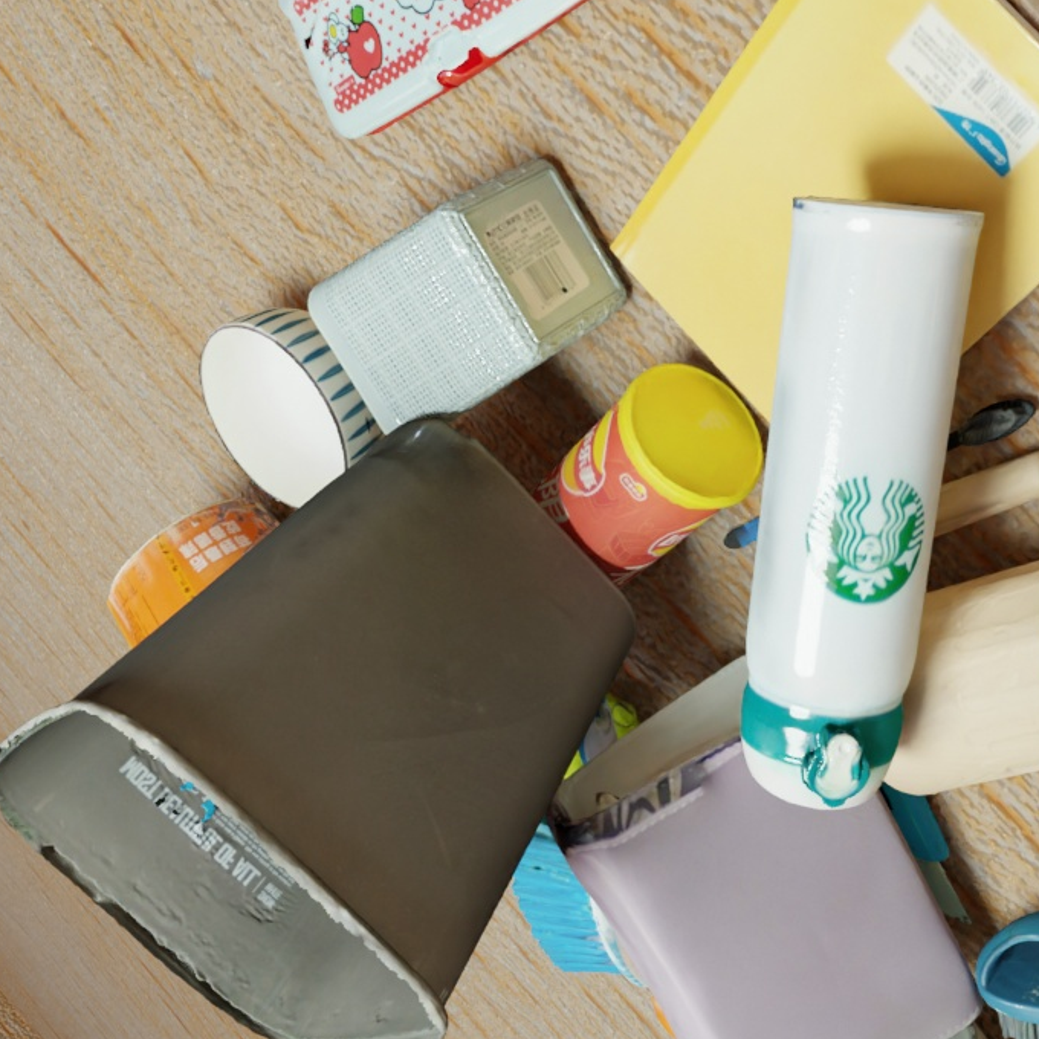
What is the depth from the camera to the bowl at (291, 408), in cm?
79.6
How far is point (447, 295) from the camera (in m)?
0.609
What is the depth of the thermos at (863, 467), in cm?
51.9
